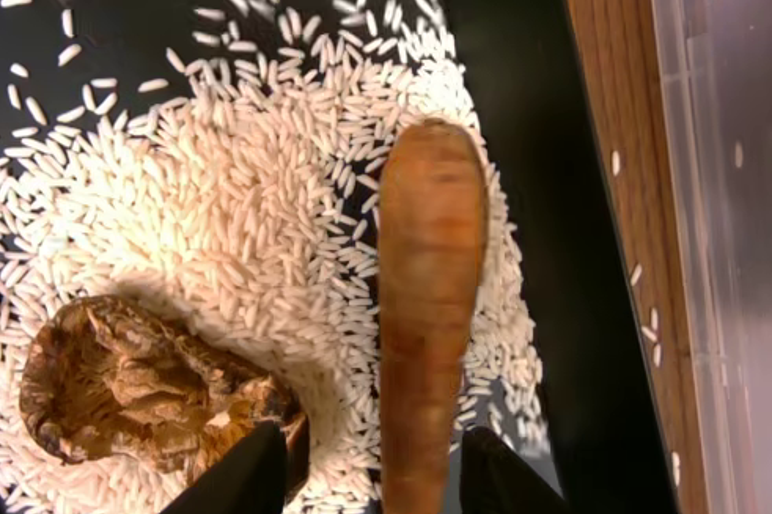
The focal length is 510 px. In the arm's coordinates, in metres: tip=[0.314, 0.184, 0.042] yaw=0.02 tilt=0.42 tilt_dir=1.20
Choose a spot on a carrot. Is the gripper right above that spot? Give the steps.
Carrot: pixel (431, 236)
Going straight down, the gripper lands at: (344, 383)
Gap right in the picture ≈ 0.018 m
Gap up in the picture ≈ 0.040 m
Picture right, in the arm's axes = (cos(yaw), sin(yaw)) = (cos(0.02), sin(0.02)) = (1.000, 0.020)
Picture up, in the arm's axes = (-sin(yaw), cos(yaw)) = (-0.020, 1.000)
Move = gap right × picture right + gap up × picture up = 0.018 × (1.000, 0.020) + 0.040 × (-0.020, 1.000) = (0.017, 0.040) m
Target = tip + move = (0.314, 0.184) + (0.017, 0.040) = (0.331, 0.224) m
Length of the move = √(0.017² + 0.040²) = 0.043 m
Lined up (within 0.02 m)? 0.043 ≥ 0.02, so no
